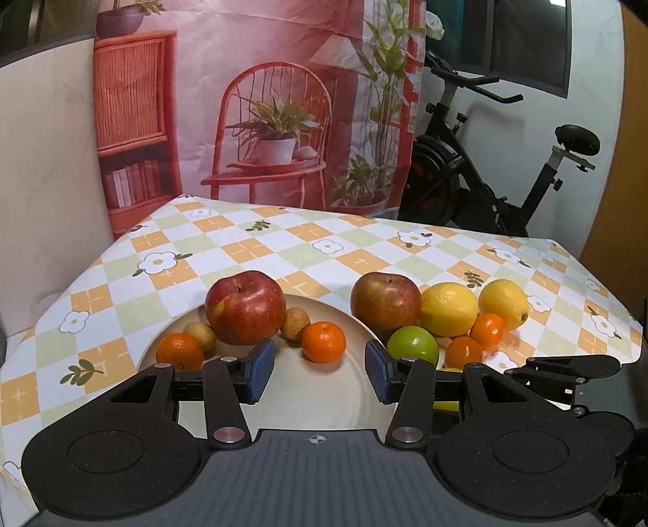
Tell me the distance from the viewpoint to the point at x=255, y=325. [millimetres] Format: JSON
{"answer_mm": 223}
What is the distance between the camera and the point at x=533, y=206? [millimetres] Format: JSON
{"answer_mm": 1009}
How far does the point at x=438, y=112 lie from the point of view of this shot? [millimetres] Format: JSON
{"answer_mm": 1212}
checking depth order, the point at x=365, y=28 or the point at x=151, y=313 nearer the camera? Format: JSON
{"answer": "point at x=151, y=313"}
distance camera the point at x=248, y=108
[millimetres] Format: JSON
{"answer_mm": 766}
